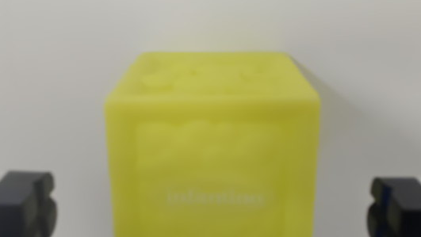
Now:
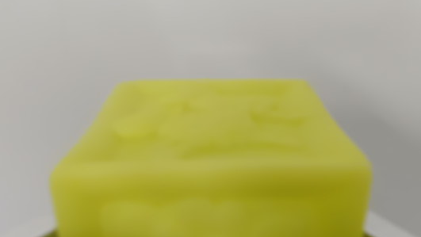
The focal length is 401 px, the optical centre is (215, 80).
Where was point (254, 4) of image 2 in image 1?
[272, 18]
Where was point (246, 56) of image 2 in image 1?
hidden
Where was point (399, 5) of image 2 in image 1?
out of view
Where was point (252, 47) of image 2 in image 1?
hidden
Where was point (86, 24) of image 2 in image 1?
[40, 46]
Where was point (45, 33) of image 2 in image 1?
out of view
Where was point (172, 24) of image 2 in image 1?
[159, 46]
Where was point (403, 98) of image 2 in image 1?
out of view
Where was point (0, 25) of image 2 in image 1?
out of view
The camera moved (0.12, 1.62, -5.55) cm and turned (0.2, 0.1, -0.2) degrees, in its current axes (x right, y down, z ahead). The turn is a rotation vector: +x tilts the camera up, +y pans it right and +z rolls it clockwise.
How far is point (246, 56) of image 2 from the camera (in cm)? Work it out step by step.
Match in image 1: hidden, so can't triangulate
Estimated depth: about 20.4 cm
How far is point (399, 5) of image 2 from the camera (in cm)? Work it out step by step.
Match in image 1: out of view, so can't triangulate
Estimated depth: about 19.8 cm
